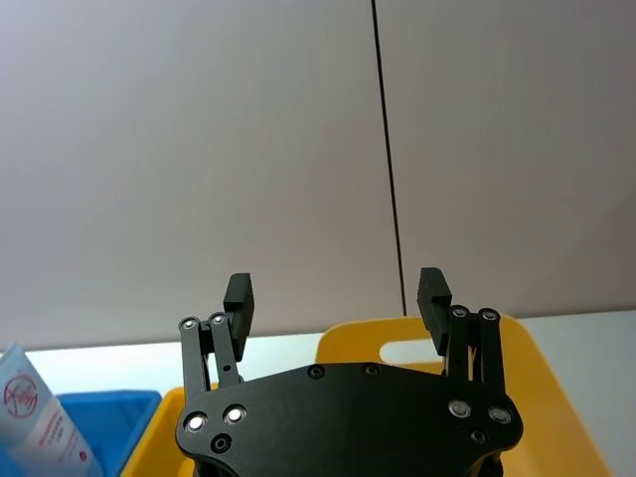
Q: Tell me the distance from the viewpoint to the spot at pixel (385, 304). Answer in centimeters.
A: Around 50.1 cm
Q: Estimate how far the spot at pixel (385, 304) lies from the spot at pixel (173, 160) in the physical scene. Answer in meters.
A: Around 0.308 m
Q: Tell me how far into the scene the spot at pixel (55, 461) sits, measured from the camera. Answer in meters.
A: Around 0.351 m
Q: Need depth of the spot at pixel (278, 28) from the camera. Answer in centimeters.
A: Around 36.5 cm
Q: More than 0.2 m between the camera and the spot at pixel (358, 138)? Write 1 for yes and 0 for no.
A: 1
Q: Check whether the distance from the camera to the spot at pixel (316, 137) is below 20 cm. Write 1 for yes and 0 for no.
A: 0
